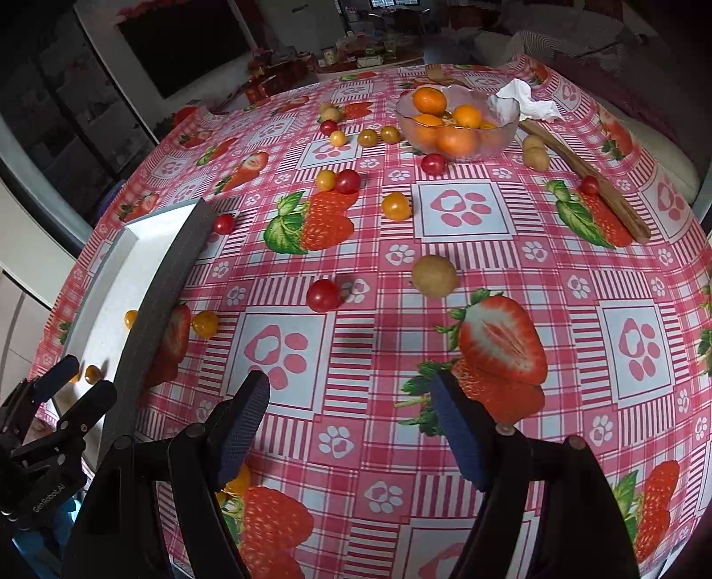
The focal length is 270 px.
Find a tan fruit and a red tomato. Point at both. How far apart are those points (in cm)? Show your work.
Tan fruit: at (434, 276), depth: about 14.4 cm
Red tomato: at (324, 295), depth: about 16.2 cm
Difference in the image plane: about 6.2 cm
Depth difference = 16.2 - 14.4 = 1.8 cm
Distance = sqrt(difference in the image plane^2 + depth difference^2) = sqrt(6.2^2 + 1.8^2) = 6.5 cm
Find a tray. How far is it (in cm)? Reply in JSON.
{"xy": [151, 307], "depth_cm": 19.2}
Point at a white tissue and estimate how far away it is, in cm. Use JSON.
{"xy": [527, 103], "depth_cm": 20.6}
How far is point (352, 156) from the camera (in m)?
0.259
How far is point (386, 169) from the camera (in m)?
0.233
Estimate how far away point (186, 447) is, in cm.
6.0
